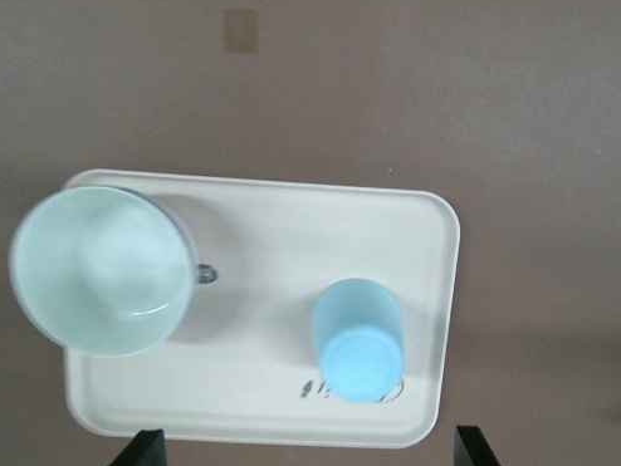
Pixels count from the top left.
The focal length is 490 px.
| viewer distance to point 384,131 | 36.8 centimeters |
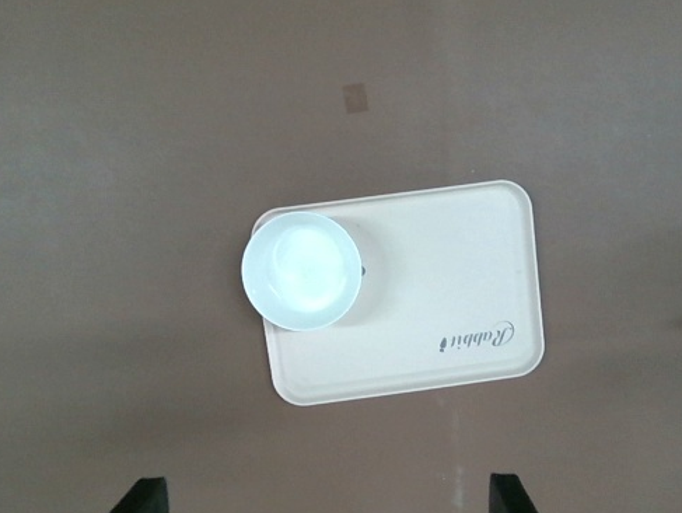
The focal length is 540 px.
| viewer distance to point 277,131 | 58.6 centimeters |
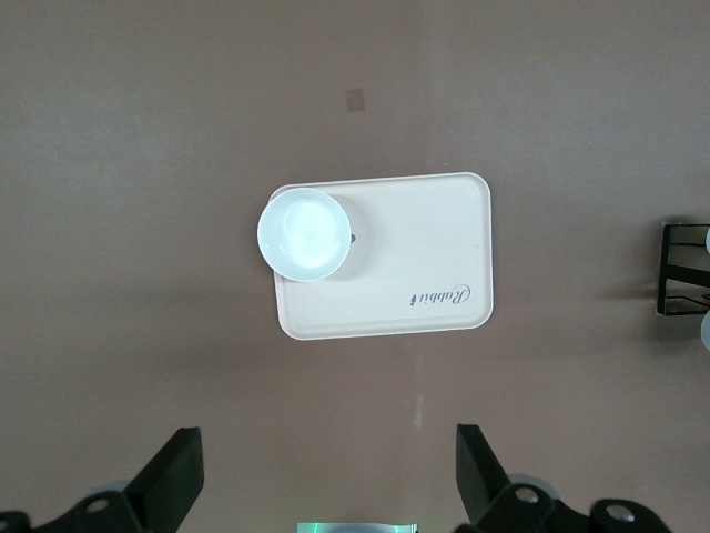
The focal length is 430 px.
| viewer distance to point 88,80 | 56.7 centimeters |
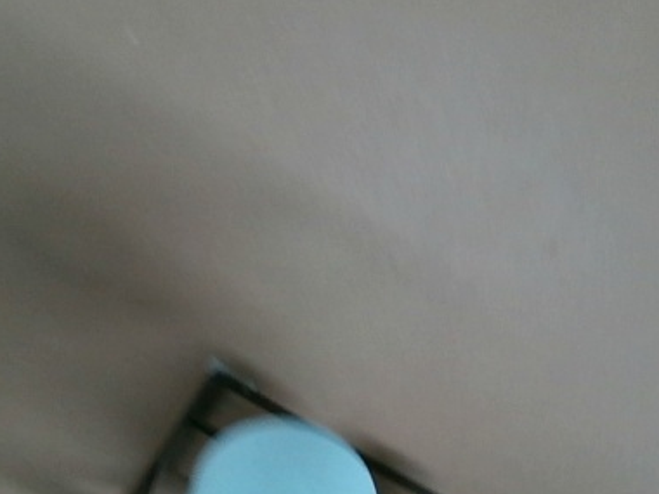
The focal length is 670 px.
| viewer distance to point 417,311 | 34.5 centimeters |
